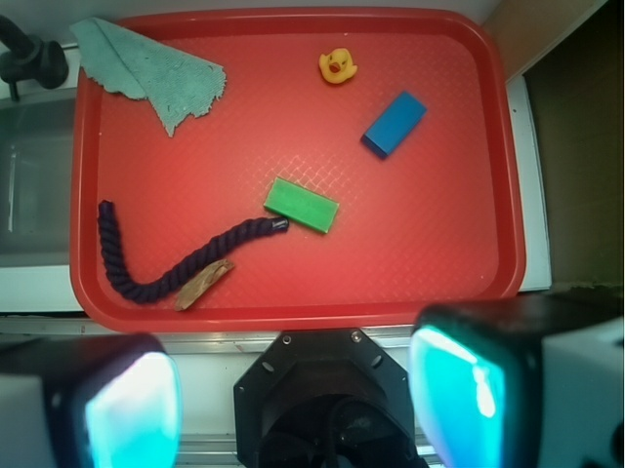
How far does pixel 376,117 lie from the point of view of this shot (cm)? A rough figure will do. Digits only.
30
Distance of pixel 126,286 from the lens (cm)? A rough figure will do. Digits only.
28
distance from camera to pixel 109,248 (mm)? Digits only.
277
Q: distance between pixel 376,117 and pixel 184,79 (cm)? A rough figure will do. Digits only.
18
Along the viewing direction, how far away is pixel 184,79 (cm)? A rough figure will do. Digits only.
29
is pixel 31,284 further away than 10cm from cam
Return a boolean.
true
